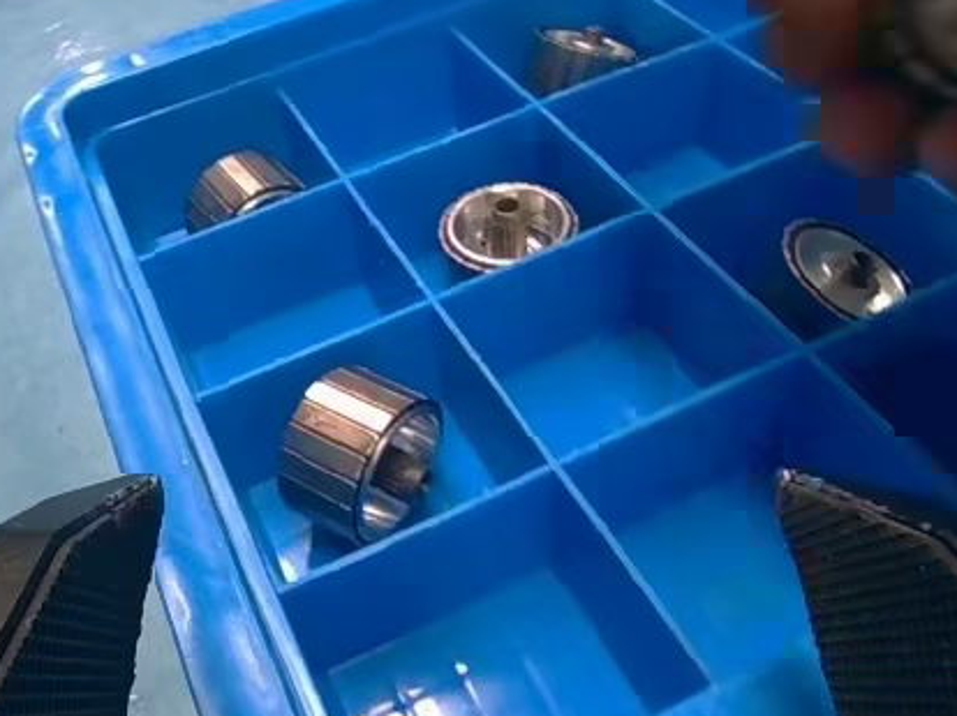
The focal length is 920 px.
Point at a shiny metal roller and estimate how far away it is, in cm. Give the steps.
Location: (359, 456)
Endpoints: (322, 527), (394, 385)
Size in pixels = sqrt((394 - 322)^2 + (527 - 385)^2) = 159 px
Real size ≈ 3.2 cm
Depth = focal length * real size / size in pixels = 920 * 3.2 / 159 = 18.5 cm
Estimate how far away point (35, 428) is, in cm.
26.3
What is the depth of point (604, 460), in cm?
17.2
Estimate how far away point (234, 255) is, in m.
0.226
